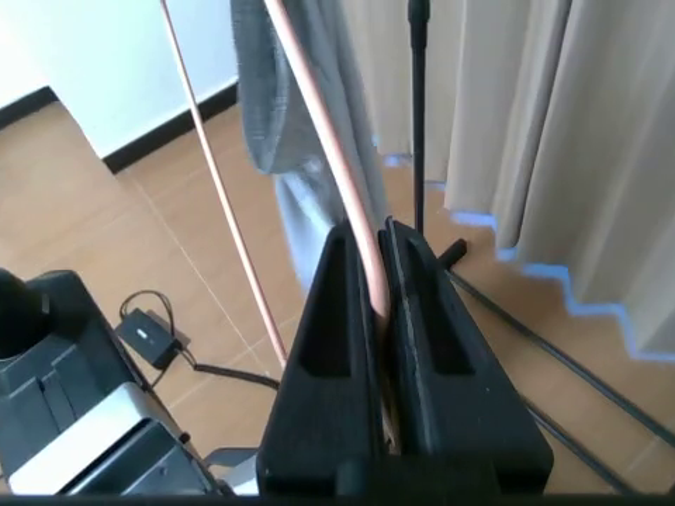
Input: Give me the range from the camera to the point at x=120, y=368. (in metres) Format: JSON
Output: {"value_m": 0.48}
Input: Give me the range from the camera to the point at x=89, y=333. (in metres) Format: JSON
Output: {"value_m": 0.51}
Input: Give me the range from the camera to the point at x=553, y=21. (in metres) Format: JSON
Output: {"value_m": 0.73}
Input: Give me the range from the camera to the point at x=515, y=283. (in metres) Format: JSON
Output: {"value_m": 1.27}
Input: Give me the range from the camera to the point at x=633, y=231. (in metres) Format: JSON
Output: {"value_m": 0.92}
